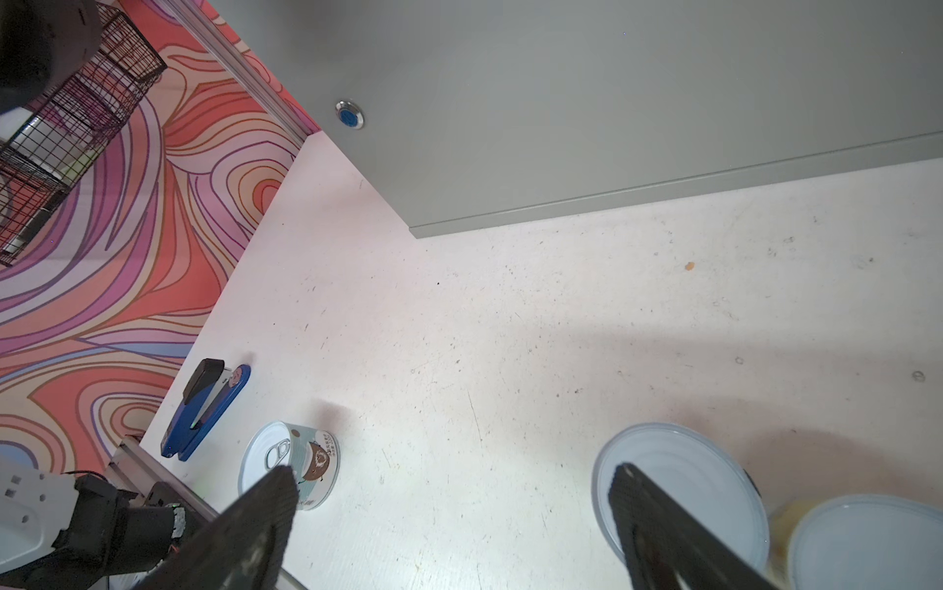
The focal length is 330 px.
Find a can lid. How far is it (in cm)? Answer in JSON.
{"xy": [685, 463], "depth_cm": 17.3}
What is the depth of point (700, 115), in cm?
23.7
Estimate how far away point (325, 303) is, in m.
0.494
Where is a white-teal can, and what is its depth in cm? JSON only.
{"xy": [292, 445], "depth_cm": 31.7}
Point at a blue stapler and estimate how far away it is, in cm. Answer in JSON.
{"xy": [214, 386], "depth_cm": 48.1}
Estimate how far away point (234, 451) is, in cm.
44.6
